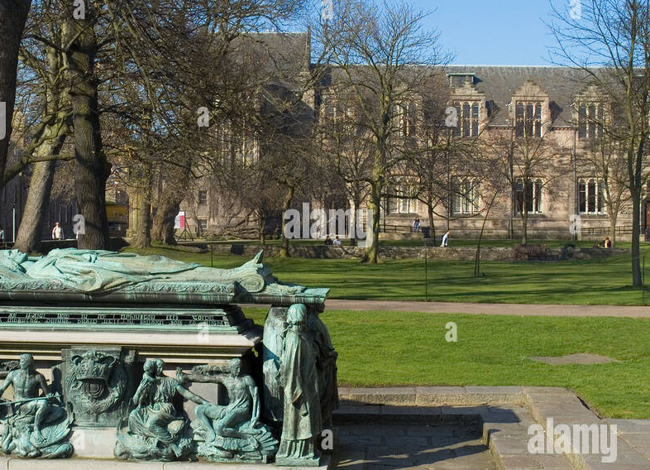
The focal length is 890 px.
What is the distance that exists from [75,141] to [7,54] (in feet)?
18.1

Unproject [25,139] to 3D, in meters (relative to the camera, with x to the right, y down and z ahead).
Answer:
(-8.77, -2.79, 26.17)

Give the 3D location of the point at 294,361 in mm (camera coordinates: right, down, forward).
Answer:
(-209, 873, 6128)

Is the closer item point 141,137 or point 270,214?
point 141,137

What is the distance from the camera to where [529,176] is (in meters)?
57.1

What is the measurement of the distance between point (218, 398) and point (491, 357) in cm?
713

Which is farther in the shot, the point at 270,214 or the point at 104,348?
the point at 270,214

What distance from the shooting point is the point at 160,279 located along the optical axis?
6400mm

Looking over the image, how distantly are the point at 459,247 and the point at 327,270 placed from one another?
11295 millimetres

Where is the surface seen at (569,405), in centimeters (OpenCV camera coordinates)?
(239, 167, 864)

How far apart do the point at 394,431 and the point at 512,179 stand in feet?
161

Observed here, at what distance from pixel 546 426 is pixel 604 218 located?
66.7m

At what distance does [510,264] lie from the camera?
39573 mm

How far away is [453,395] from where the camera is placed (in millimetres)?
9344

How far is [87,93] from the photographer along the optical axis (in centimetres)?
1872

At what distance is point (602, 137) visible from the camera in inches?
1356

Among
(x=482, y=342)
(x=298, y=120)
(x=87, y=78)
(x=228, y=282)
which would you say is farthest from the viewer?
(x=298, y=120)

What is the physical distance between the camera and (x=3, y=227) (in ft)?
193

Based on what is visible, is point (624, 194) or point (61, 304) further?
point (624, 194)

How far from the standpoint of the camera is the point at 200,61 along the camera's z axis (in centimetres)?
1714

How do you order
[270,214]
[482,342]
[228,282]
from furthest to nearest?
[270,214] > [482,342] > [228,282]

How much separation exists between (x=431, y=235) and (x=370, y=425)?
54738mm

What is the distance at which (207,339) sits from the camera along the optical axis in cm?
621
